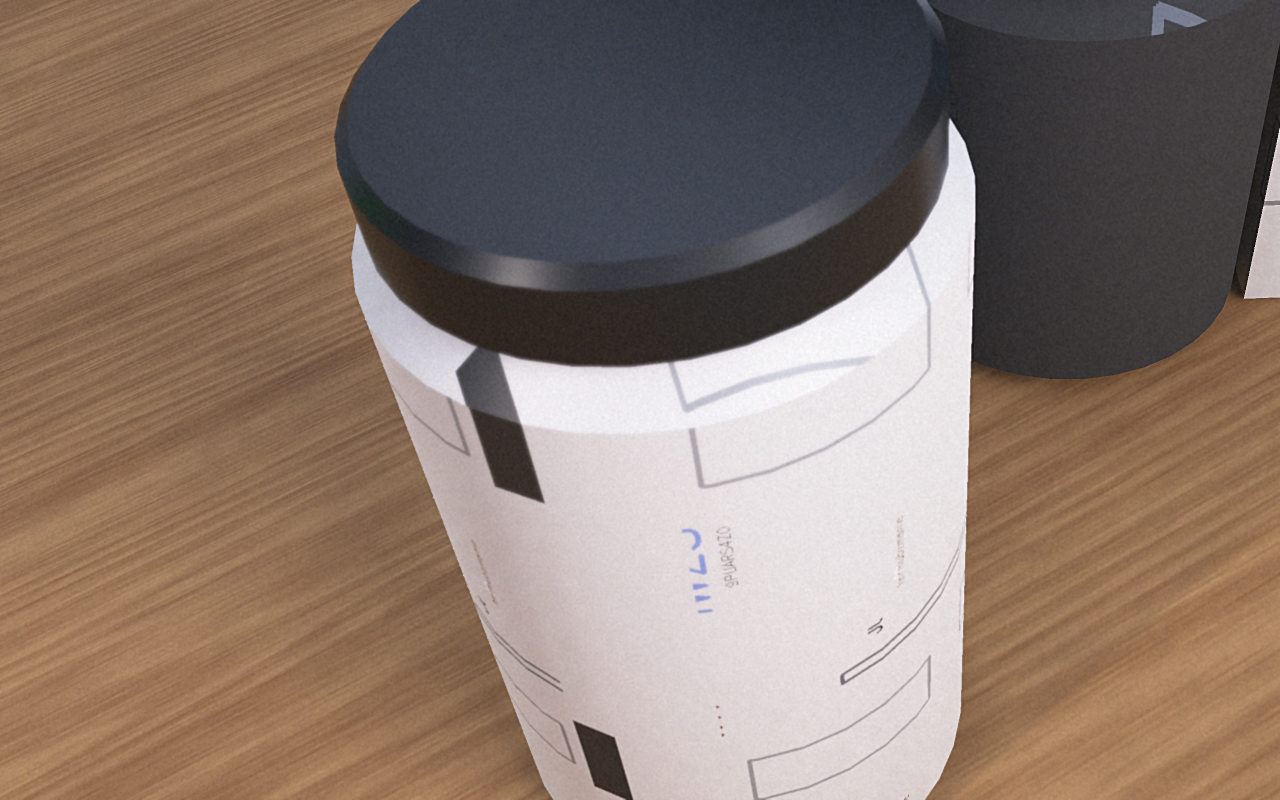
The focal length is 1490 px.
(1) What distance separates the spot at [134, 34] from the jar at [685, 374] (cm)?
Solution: 36.1 centimeters
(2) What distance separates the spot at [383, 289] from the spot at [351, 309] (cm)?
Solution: 18.7 centimeters
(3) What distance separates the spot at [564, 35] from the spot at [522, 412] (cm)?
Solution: 4.7 centimeters
